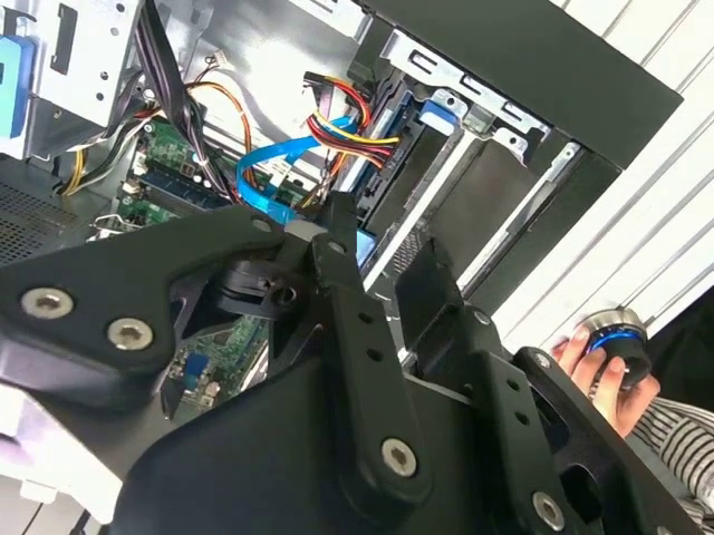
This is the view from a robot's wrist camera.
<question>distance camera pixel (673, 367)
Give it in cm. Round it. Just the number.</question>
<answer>70</answer>
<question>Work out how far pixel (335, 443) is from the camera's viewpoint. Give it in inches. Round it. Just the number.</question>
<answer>3</answer>
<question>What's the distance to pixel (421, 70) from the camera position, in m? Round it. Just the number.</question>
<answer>0.18</answer>
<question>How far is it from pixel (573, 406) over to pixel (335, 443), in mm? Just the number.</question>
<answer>64</answer>
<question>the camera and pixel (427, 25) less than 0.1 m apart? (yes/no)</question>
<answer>no</answer>
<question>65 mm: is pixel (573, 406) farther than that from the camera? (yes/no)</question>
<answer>yes</answer>
